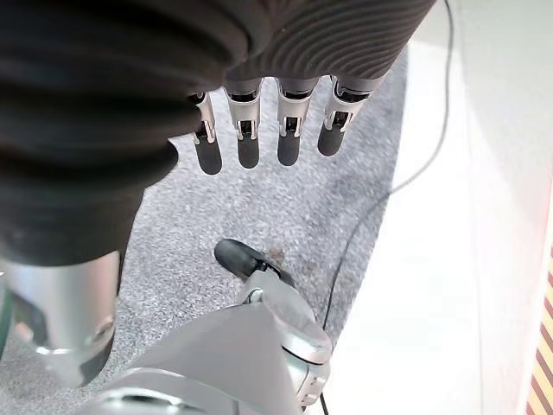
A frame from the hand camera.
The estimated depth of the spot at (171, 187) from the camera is 68 cm.
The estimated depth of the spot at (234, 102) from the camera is 14 cm.
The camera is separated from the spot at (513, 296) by 70 cm.
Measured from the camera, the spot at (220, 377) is 12 cm away.
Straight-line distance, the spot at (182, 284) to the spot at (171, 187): 24 cm.
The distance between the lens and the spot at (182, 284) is 64 cm.
